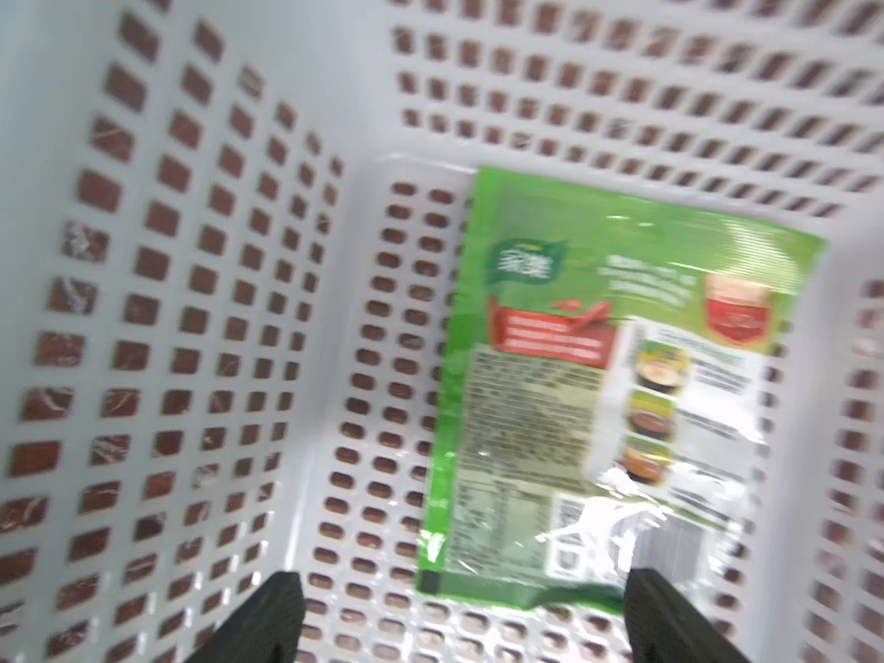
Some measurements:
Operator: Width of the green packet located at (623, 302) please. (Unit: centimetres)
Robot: ~11.6cm.
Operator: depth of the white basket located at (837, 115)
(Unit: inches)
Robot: ~4.6in.
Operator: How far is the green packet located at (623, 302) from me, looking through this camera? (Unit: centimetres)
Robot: ~15.2cm.
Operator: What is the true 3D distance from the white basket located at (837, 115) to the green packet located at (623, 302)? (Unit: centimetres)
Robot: ~7.6cm.
